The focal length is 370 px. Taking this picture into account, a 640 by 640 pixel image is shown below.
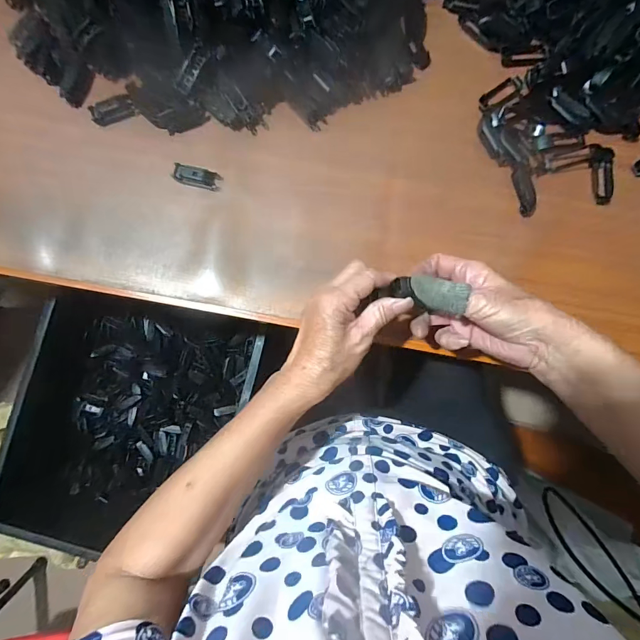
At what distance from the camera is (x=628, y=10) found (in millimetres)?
370

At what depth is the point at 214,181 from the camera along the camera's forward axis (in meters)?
0.412

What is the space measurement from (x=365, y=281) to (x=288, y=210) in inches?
6.03

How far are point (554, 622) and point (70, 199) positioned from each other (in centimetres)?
54.2

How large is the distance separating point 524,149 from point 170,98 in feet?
1.272

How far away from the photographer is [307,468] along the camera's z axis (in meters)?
0.394

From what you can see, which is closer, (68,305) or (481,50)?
(481,50)

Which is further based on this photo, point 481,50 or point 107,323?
point 107,323

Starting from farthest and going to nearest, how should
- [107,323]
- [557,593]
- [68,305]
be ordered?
[107,323] → [68,305] → [557,593]

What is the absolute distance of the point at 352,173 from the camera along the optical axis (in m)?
0.412

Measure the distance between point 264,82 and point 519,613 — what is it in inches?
19.98

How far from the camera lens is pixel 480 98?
41.0cm

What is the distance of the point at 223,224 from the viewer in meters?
0.410

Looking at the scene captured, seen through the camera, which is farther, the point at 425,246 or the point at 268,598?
the point at 425,246

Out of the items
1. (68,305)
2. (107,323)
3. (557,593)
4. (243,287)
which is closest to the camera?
(557,593)

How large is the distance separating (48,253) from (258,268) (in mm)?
234

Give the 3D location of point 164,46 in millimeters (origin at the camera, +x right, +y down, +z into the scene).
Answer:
(-161, -284, 388)

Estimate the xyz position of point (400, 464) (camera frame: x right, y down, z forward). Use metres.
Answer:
(0.081, 0.145, 0.372)

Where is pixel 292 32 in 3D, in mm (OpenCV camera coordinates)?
(-28, -297, 388)

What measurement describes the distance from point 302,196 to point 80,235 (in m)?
0.247

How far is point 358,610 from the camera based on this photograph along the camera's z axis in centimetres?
22.4

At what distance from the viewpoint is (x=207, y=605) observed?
26.7 centimetres

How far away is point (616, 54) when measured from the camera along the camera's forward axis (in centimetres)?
37.6
